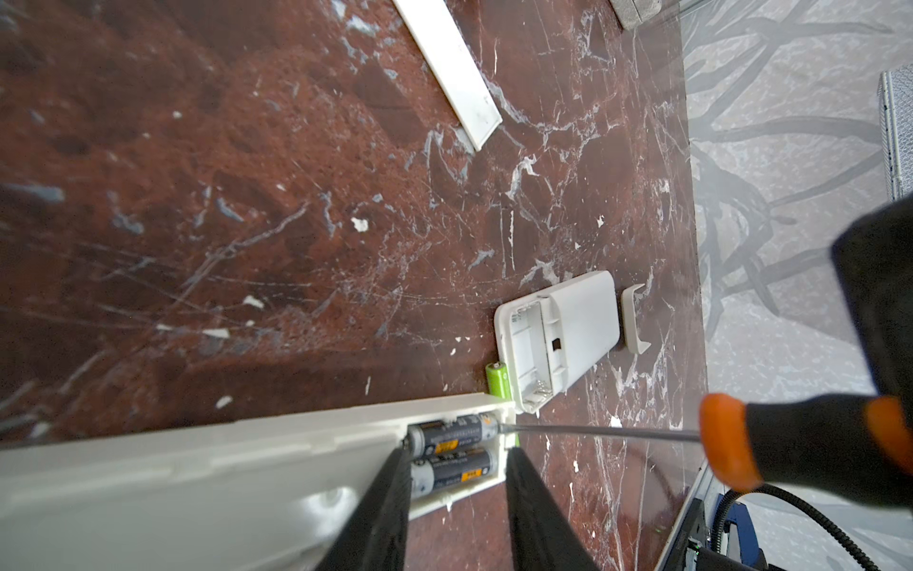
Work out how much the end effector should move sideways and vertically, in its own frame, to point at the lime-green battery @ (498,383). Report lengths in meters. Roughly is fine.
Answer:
right by 0.02 meters, down by 0.02 meters
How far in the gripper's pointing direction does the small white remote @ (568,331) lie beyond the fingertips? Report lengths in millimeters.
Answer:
about 90 millimeters
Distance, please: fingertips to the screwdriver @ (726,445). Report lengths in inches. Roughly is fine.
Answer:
about 3 inches
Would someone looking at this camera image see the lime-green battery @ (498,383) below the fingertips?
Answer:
no
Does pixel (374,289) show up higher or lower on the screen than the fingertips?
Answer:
higher
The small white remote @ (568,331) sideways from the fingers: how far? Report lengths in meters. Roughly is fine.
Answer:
right by 0.07 meters
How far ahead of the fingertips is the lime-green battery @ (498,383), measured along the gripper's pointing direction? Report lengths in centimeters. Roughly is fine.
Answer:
about 6 centimeters
